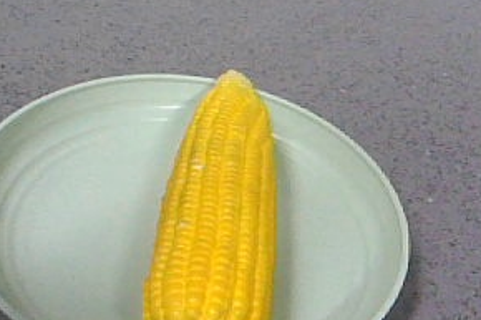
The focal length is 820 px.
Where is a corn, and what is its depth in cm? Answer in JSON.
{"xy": [208, 289], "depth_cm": 30.2}
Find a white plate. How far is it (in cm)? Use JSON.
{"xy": [60, 186], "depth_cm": 36.2}
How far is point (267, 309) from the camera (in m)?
0.318
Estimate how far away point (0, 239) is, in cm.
32.4
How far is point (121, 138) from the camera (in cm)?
39.3
